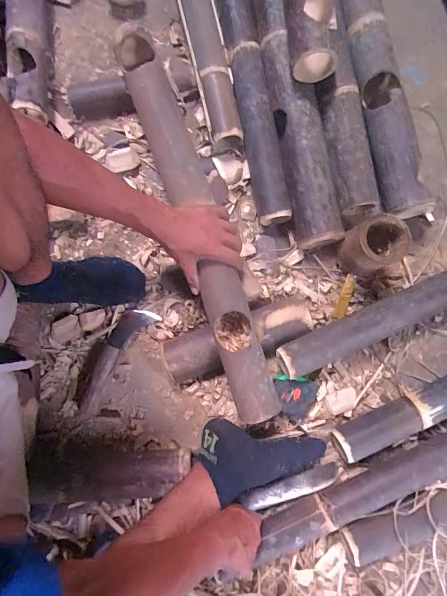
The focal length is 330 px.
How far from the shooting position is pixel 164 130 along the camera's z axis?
1.860 feet

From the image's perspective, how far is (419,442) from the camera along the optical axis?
629 mm

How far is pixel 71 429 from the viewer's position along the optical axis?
617mm

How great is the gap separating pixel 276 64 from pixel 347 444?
686 mm

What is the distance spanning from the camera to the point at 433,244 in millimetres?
665

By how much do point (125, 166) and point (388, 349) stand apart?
0.640 meters

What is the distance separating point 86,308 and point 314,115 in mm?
562

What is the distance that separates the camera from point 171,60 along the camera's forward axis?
677mm

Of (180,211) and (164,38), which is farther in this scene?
(164,38)

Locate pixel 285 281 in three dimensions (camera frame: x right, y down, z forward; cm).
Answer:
(12.2, -3.2, 65.1)

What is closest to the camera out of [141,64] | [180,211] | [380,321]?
[180,211]

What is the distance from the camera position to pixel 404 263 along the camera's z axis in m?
0.655

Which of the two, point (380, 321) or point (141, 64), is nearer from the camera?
point (380, 321)

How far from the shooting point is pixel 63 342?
633mm

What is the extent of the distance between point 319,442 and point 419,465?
178mm

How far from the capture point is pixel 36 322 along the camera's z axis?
0.585 metres

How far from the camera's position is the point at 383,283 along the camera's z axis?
0.659 meters

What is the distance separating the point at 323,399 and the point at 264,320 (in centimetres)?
19.6

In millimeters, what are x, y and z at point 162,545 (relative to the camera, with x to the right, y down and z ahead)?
(-72, 293, 390)

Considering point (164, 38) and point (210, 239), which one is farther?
point (164, 38)

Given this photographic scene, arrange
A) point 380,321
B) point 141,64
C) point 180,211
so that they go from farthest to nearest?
point 141,64
point 380,321
point 180,211

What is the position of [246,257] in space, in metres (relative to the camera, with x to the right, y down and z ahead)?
(0.045, -0.079, 0.641)

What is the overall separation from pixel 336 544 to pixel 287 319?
431 mm
